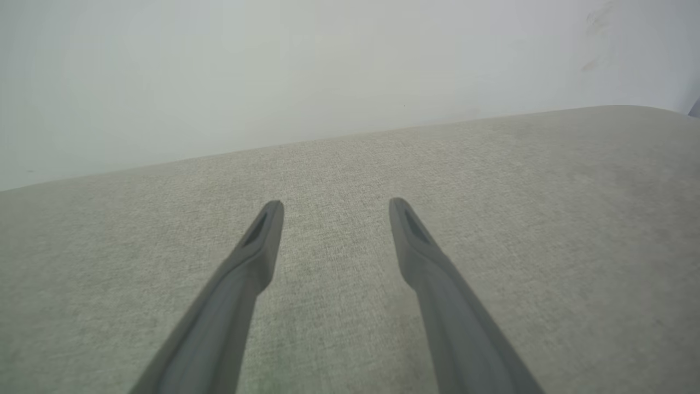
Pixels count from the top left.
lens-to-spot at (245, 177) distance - 24.0 centimetres
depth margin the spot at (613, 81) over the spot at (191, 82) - 18.5 centimetres
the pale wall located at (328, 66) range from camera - 45.1 centimetres
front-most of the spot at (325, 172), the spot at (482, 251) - the spot at (482, 251)
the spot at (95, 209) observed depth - 20.5 centimetres
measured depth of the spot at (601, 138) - 28.7 centimetres
